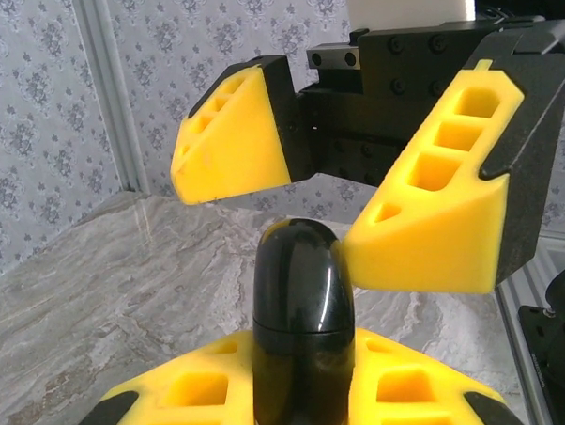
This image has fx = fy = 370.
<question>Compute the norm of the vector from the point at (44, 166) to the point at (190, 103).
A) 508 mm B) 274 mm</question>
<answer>B</answer>
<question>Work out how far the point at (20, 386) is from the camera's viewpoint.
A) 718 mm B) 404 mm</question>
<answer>B</answer>
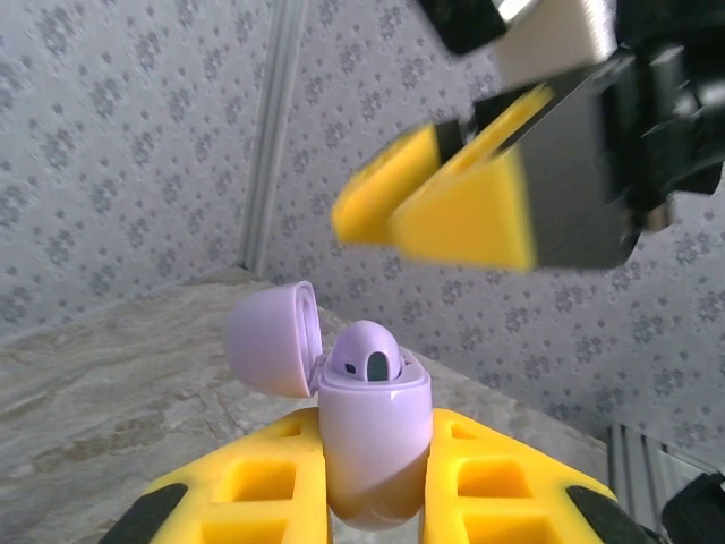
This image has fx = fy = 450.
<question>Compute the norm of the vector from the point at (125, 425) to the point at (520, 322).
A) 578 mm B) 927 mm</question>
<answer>A</answer>
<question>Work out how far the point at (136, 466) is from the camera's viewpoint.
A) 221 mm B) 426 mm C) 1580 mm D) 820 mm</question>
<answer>B</answer>
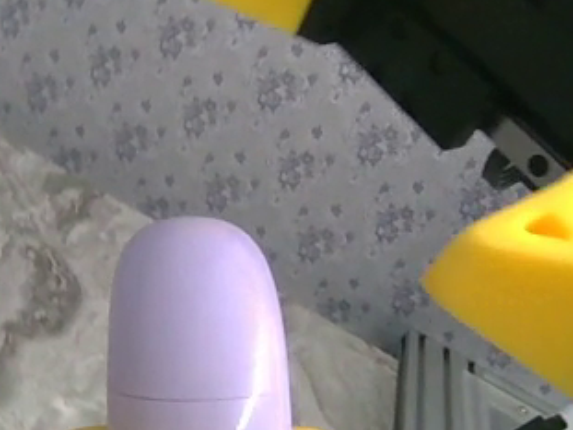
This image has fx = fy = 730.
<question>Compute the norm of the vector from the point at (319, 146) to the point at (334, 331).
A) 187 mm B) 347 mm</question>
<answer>A</answer>
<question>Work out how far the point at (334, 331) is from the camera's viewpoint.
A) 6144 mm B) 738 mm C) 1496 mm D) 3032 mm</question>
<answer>B</answer>
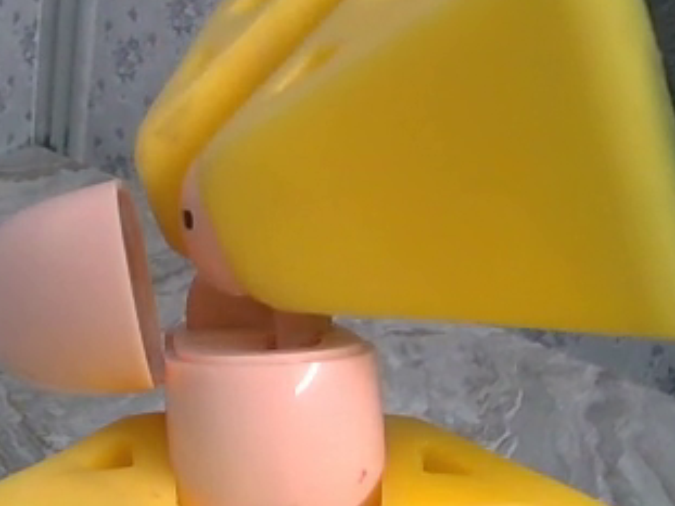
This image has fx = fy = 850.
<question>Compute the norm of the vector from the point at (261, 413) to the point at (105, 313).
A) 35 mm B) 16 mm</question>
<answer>B</answer>
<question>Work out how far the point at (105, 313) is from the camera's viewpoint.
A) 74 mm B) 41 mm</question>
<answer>A</answer>
